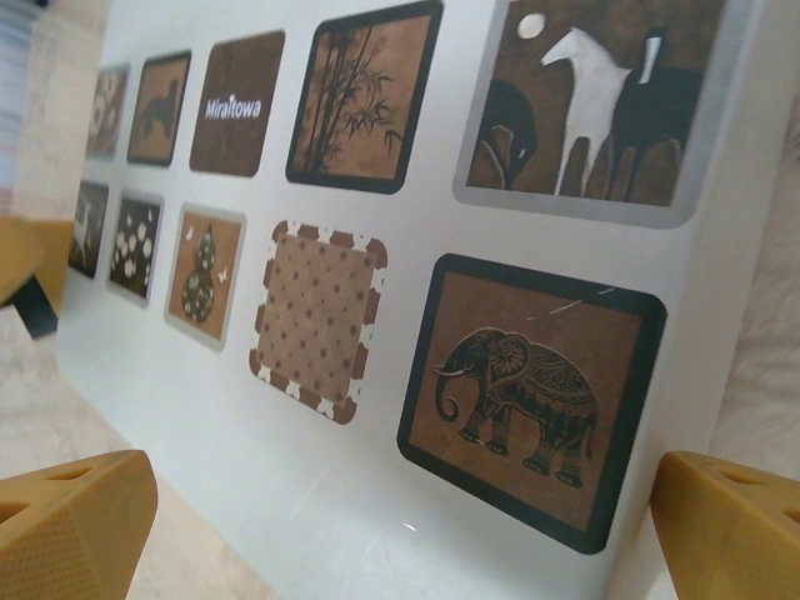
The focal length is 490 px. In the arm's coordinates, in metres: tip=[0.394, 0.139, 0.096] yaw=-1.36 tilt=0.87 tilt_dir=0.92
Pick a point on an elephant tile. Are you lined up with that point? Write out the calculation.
Elephant tile: pixel (531, 369)
Going straight down, the gripper lands at: (403, 473)
Gap right in the picture ≈ 0.027 m
Gap up in the picture ≈ 0.020 m
Picture right, in the arm's axes = (cos(yaw), sin(yaw)) = (cos(-1.36), sin(-1.36)) = (0.209, -0.978)
Picture up, in the arm's axes = (-sin(yaw), cos(yaw)) = (0.978, 0.209)
Move = gap right × picture right + gap up × picture up = 0.027 × (0.209, -0.978) + 0.020 × (0.978, 0.209) = (0.025, -0.022) m
New position = tip + move = (0.394, 0.139) + (0.025, -0.022) = (0.419, 0.117) m
Distance to move = √(0.025² + (-0.022)²) = 0.033 m
Lined up (within 0.02 m)? 0.033 ≥ 0.02, so no
